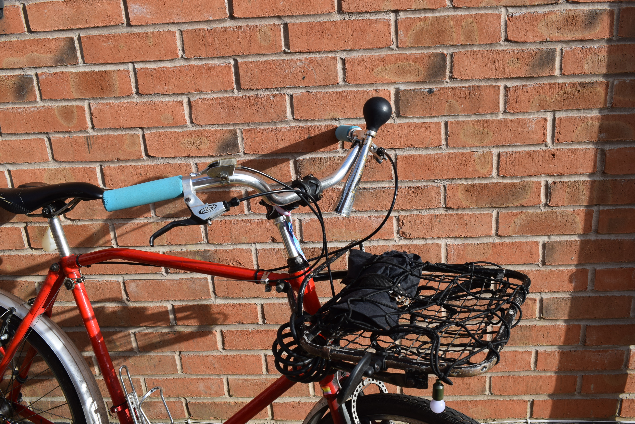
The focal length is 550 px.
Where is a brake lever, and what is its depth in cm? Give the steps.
Location: (194, 218)
Opposite edges: (150, 238), (232, 204)
Size in the image = sqrt((232 - 150)**2 + (238 - 204)**2) = 89 px
True size ~ 13.7 cm
Distance = focal length * true size / size in the image = 550 * 13.7 / 89 = 84.7 cm
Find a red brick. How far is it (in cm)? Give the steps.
Location: (561, 25)
Opposite edges: (507, 28), (613, 20)
Size in the image = sqrt((613 - 507)**2 + (28 - 20)**2) = 106 px
True size ~ 22.0 cm
Distance = focal length * true size / size in the image = 550 * 22.0 / 106 = 114.2 cm
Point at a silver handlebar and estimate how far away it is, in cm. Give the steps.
Location: (265, 186)
Opposite edges: (193, 190), (362, 170)
Size in the image = sqrt((362 - 193)**2 + (190 - 170)**2) = 170 px
True size ~ 27.8 cm
Distance = focal length * true size / size in the image = 550 * 27.8 / 170 = 89.9 cm
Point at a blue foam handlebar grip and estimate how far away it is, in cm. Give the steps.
Location: (143, 193)
Opposite edges: (103, 202), (182, 185)
Size in the image = sqrt((182 - 103)**2 + (202 - 185)**2) = 81 px
True size ~ 12.8 cm
Distance = focal length * true size / size in the image = 550 * 12.8 / 81 = 86.9 cm
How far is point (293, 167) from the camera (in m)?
1.250
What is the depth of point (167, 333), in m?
1.375
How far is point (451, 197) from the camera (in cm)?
123.8
